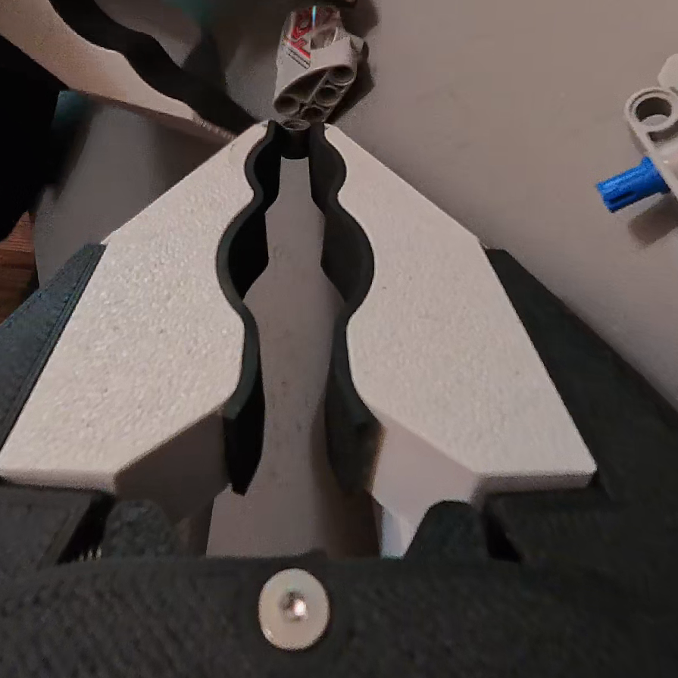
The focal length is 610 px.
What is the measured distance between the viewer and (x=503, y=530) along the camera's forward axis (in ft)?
0.223

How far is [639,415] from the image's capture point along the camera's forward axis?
3.02 inches

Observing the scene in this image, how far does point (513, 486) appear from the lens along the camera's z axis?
0.233 ft

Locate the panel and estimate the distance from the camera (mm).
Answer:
[311, 67], 142 mm

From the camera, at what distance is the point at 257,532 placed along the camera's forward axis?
0.179m

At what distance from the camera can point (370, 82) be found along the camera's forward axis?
0.480 feet

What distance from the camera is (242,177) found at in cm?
10.5
